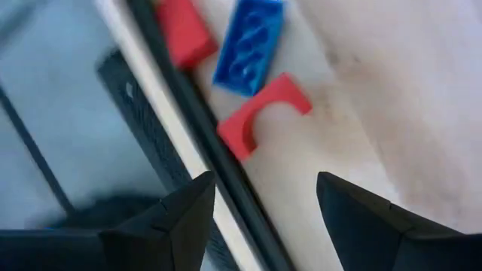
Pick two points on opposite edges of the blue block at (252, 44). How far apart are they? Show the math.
Actual size ≈ 3.4 cm
Opposite edges: (226, 36), (273, 51)
Size in pixels = sqrt((273 - 226)^2 + (51 - 36)^2) = 49 px
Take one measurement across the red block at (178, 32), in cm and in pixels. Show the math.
Actual size ≈ 3.3 cm
Opposite edges: (165, 40), (202, 19)
Size in pixels = sqrt((202 - 165)^2 + (40 - 19)^2) = 43 px
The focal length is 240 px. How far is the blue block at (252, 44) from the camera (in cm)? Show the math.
Depth = focal length * actual size / size in pixels = 240 * 3.4 / 49 = 16.7 cm
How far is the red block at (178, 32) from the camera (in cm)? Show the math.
Depth = focal length * actual size / size in pixels = 240 * 3.3 / 43 = 18.4 cm
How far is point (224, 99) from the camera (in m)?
0.196
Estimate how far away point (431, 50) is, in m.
0.158
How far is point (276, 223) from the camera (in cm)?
19.8
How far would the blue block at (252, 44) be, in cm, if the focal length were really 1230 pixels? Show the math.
Depth = focal length * actual size / size in pixels = 1230 * 3.4 / 49 = 85.3 cm
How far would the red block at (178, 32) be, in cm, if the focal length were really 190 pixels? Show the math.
Depth = focal length * actual size / size in pixels = 190 * 3.3 / 43 = 14.6 cm
